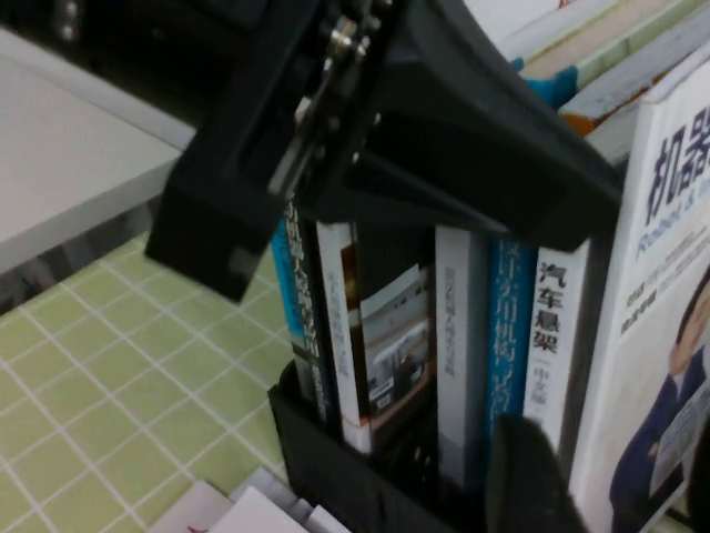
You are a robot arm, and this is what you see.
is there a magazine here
Yes.
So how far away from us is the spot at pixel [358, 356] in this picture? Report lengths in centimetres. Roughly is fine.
29 cm.
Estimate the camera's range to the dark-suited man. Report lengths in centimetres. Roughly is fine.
31 cm.
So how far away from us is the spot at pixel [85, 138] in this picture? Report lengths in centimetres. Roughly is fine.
81 cm.
